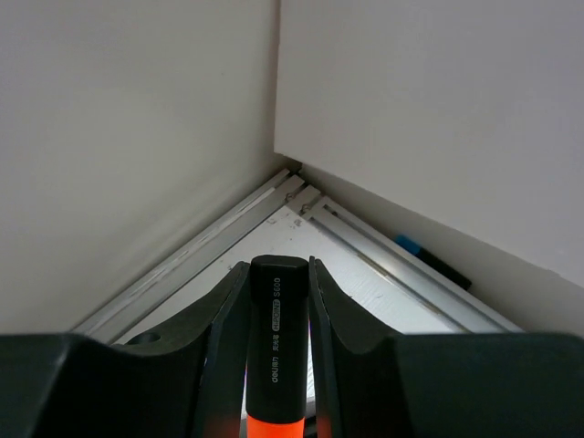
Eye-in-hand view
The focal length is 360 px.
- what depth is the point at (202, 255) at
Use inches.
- 17.5 in
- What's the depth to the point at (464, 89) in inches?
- 11.1 in
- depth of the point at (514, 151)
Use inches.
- 11.2 in
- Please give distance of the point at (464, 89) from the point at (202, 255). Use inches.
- 13.0 in
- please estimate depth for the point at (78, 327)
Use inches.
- 15.3 in
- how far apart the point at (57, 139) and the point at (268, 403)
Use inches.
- 9.5 in
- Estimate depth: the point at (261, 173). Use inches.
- 19.8 in
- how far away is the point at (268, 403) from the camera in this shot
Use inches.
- 5.5 in
